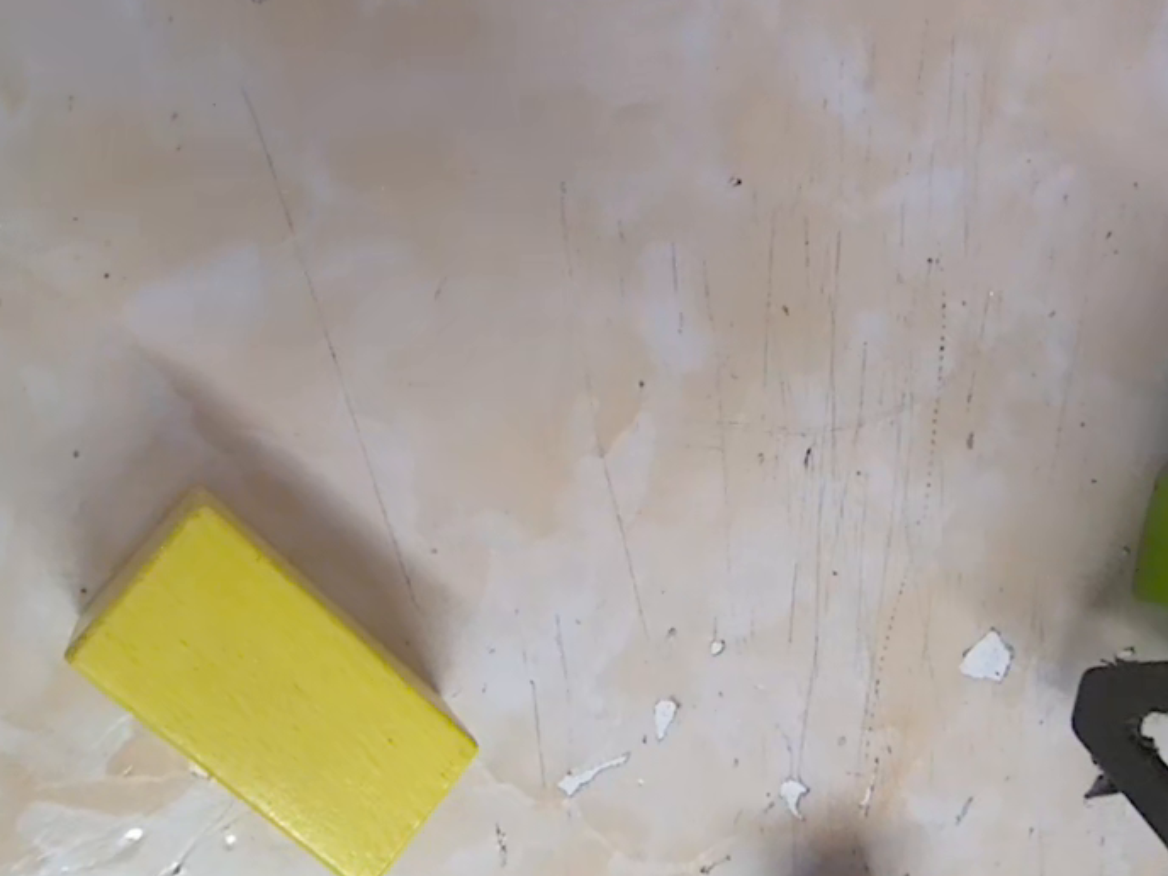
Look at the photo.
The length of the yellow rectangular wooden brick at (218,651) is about 0.06 meters.
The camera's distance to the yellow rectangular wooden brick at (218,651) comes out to 0.17 meters.
